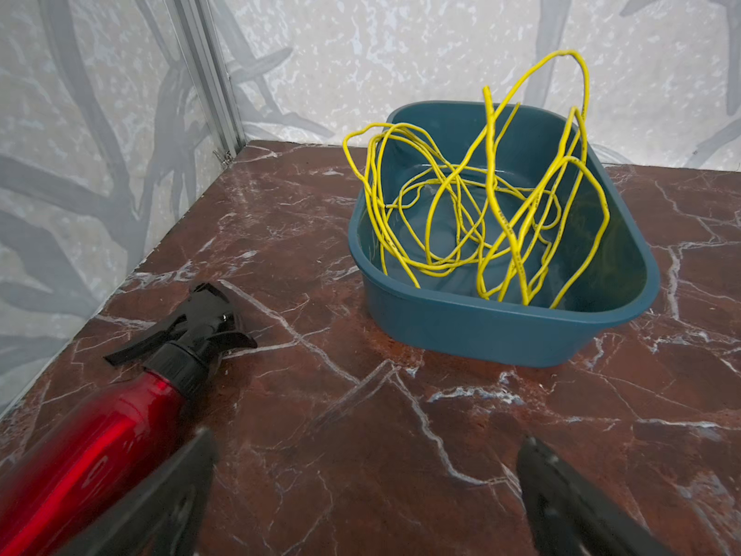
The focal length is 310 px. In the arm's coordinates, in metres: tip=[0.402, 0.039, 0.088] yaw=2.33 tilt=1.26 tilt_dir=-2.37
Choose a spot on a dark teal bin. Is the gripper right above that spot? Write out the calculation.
Dark teal bin: at (438, 317)
Going straight down, the gripper lands at: (367, 517)
Offset right in the picture ≈ 0.041 m
Offset up in the picture ≈ 0.074 m
Picture right, in the arm's axes = (cos(yaw), sin(yaw)) = (cos(2.33), sin(2.33)) = (-0.688, 0.725)
Picture up, in the arm's axes = (-sin(yaw), cos(yaw)) = (-0.725, -0.688)
Move = offset right × picture right + offset up × picture up = 0.041 × (-0.688, 0.725) + 0.074 × (-0.725, -0.688) = (-0.082, -0.021) m
Target = tip + move = (0.402, 0.039) + (-0.082, -0.021) = (0.320, 0.018) m
Length of the move = √((-0.082)² + (-0.021)²) = 0.085 m
Lined up (within 0.02 m)? 0.085 ≥ 0.02, so no
